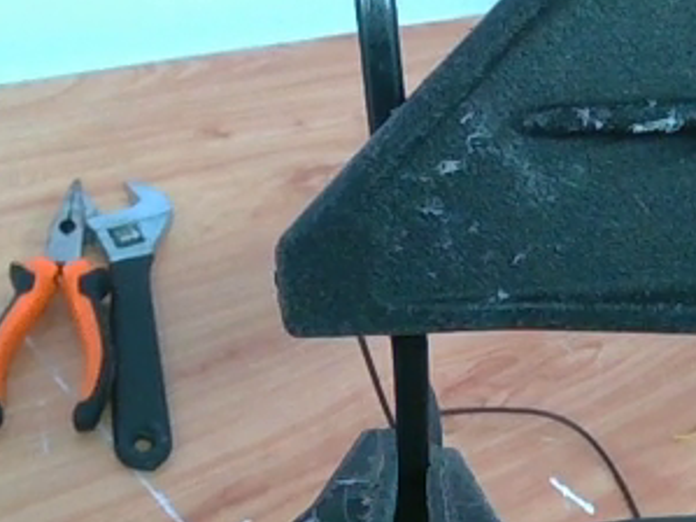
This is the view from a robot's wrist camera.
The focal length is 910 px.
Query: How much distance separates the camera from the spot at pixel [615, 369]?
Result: 491 mm
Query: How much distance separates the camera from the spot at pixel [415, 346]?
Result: 123 mm
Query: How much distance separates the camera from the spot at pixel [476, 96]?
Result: 101 mm
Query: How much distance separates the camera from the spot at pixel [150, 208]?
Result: 510 mm
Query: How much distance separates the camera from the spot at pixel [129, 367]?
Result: 427 mm
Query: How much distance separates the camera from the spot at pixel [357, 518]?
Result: 105 mm
